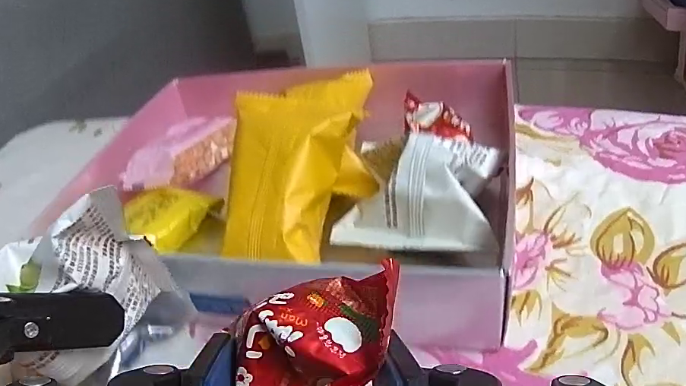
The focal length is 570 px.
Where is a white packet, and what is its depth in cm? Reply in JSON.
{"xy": [424, 209], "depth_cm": 25.4}
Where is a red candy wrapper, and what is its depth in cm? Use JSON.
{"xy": [314, 340], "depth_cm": 12.1}
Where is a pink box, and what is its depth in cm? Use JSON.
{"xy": [453, 305], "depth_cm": 21.7}
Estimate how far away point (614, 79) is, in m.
1.04
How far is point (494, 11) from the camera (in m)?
1.15
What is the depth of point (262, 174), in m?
0.27
